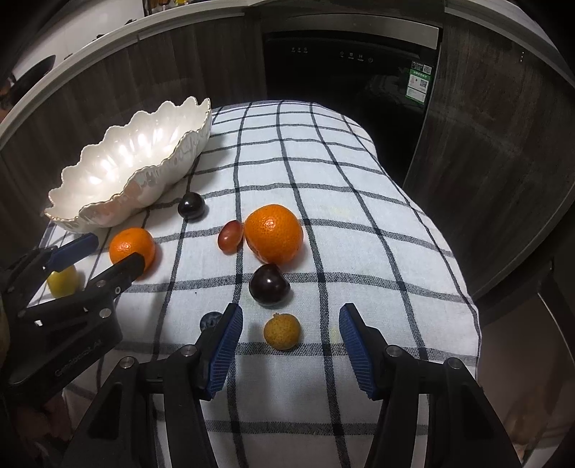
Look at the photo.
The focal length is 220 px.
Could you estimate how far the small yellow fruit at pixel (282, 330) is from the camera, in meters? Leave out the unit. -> 0.123
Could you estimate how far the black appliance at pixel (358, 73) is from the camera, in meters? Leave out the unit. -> 0.372
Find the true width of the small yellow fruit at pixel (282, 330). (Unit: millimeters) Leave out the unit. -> 22
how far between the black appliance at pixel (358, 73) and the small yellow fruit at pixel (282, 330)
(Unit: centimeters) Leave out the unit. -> 53.5
